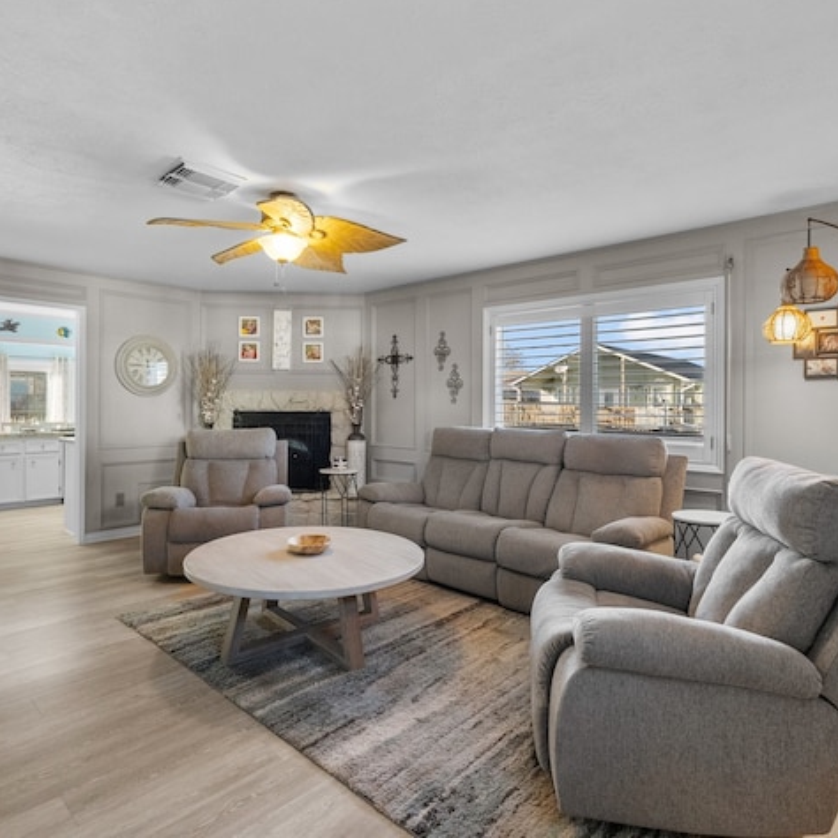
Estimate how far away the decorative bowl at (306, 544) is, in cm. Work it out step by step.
Endpoints: (287, 544), (330, 544)
True size ≈ 22.6 cm
Size in the image = 330 − 287 = 43 px
Focal length ≈ 560 px
Depth = focal length × true size ÷ size in the image = 560 × 22.6 ÷ 43 = 294.3 cm
